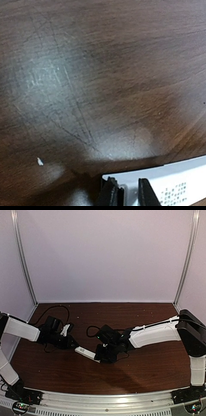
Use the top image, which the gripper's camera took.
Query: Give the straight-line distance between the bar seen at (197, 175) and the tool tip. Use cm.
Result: 5.9 centimeters.
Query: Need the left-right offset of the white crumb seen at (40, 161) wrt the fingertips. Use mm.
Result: Left: 46 millimeters.
